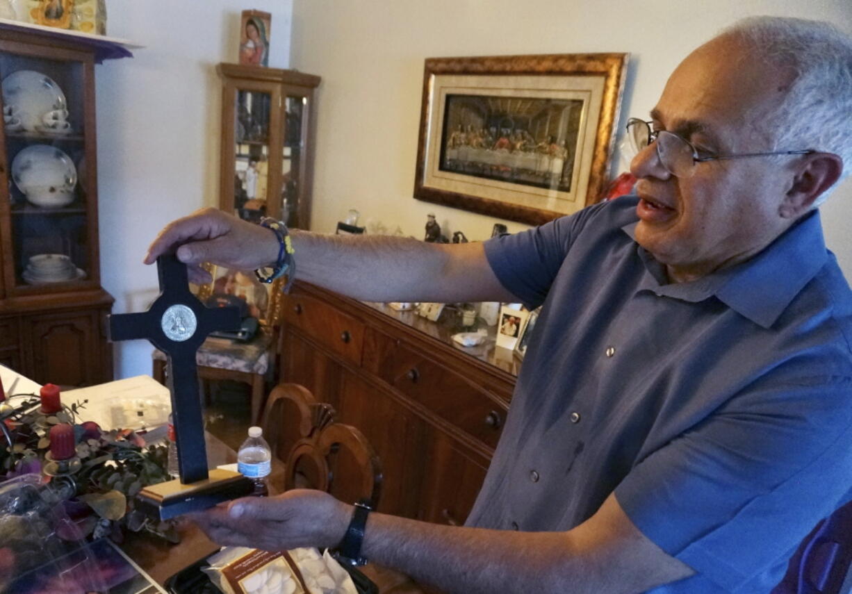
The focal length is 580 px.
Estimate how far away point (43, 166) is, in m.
2.631
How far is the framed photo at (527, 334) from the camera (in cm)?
185.4
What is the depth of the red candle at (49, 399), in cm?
121.2
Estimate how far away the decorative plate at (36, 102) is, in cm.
253.7
